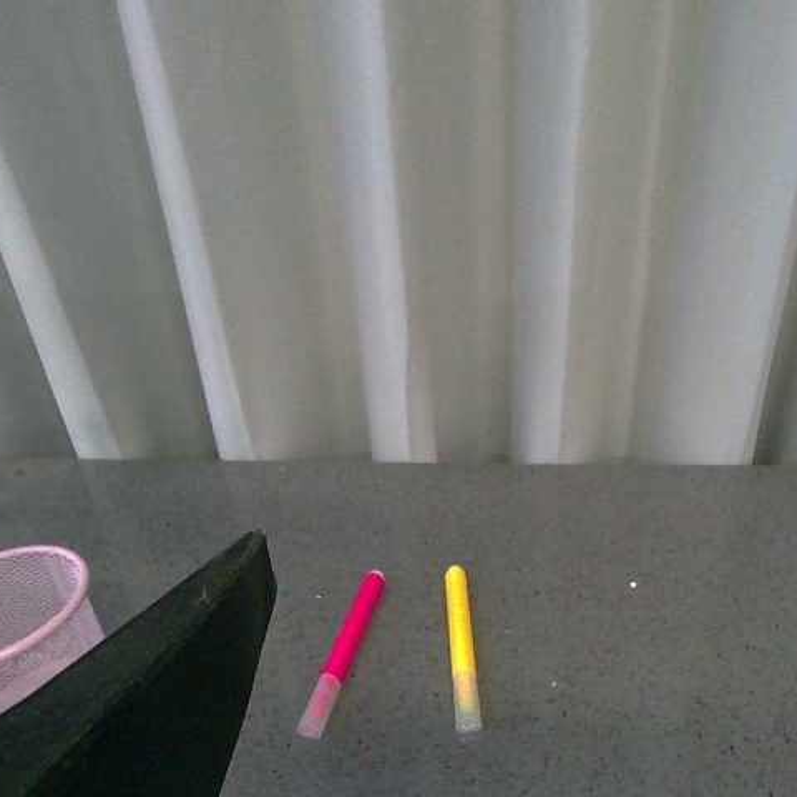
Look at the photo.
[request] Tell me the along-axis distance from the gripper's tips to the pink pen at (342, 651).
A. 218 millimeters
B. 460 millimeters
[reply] A. 218 millimeters
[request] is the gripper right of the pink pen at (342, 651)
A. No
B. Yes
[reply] B. Yes
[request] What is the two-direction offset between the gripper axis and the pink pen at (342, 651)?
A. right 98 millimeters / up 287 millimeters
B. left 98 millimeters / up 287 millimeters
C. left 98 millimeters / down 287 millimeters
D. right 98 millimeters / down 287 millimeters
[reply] C. left 98 millimeters / down 287 millimeters
